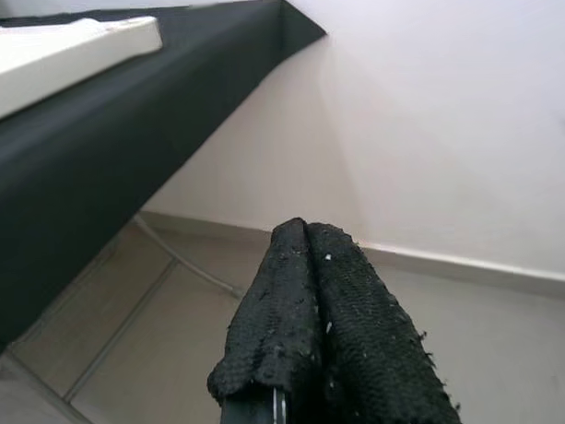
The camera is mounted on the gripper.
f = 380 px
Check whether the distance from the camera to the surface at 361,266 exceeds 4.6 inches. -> nope
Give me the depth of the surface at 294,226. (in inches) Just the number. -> 3.7
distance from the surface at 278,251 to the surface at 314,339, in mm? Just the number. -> 25
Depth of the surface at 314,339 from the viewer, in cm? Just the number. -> 6.0
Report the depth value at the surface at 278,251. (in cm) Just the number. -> 8.1
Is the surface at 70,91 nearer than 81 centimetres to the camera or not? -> yep
